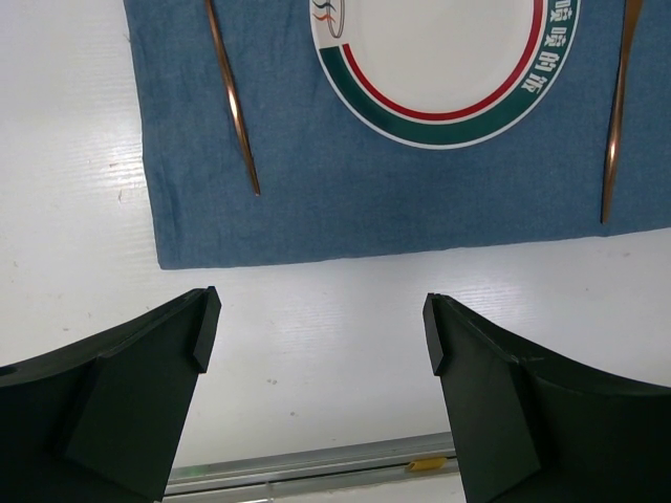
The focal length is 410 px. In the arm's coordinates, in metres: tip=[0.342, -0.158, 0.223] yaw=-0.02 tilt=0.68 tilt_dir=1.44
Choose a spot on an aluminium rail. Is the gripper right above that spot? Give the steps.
Aluminium rail: at (315, 461)
Where the gripper would land: (309, 225)
Error right in the image ≈ 0.004 m
Error up in the image ≈ -0.244 m
Image right, in the arm's axes = (cos(yaw), sin(yaw)) = (cos(-0.02), sin(-0.02)) = (1.000, -0.020)
Image up, in the arm's axes = (-sin(yaw), cos(yaw)) = (0.020, 1.000)
Move = error right × image right + error up × image up = 0.004 × (1.000, -0.020) + (-0.244) × (0.020, 1.000) = (-0.001, -0.244) m
New position = tip + move = (0.342, -0.158) + (-0.001, -0.244) = (0.341, -0.402) m
Length of the move = √((-0.001)² + (-0.244)²) = 0.244 m
Lined up (within 0.02 m)? 0.244 ≥ 0.02, so no
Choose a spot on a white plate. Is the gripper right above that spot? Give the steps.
White plate: at (440, 63)
Where the gripper would land: (309, 225)
Error right in the image ≈ 0.104 m
Error up in the image ≈ 0.129 m
Image right, in the arm's axes = (cos(yaw), sin(yaw)) = (cos(-0.02), sin(-0.02)) = (1.000, -0.020)
Image up, in the arm's axes = (-sin(yaw), cos(yaw)) = (0.020, 1.000)
Move = error right × image right + error up × image up = 0.104 × (1.000, -0.020) + 0.129 × (0.020, 1.000) = (0.107, 0.127) m
New position = tip + move = (0.342, -0.158) + (0.107, 0.127) = (0.449, -0.031) m
Length of the move = √(0.107² + 0.127²) = 0.166 m
Lined up (within 0.02 m)? 0.166 ≥ 0.02, so no
